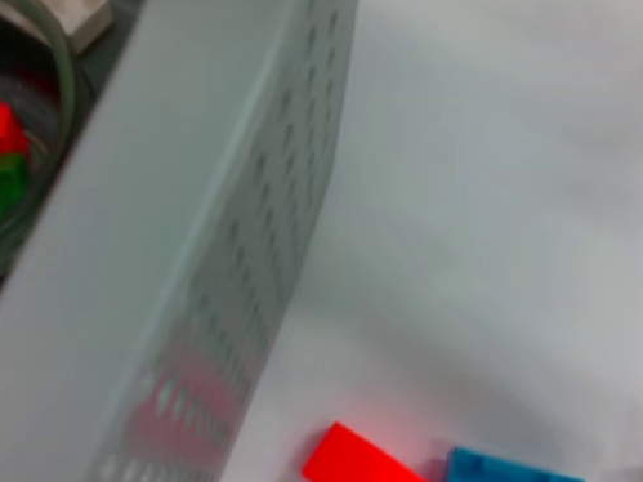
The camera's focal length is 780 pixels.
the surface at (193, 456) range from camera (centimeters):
14
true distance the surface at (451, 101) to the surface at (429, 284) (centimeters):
6
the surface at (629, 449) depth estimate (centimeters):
20
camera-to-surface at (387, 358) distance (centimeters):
21
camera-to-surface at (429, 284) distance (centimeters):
21
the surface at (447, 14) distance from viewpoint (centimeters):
24
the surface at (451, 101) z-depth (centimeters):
23
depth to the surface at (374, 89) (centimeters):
23
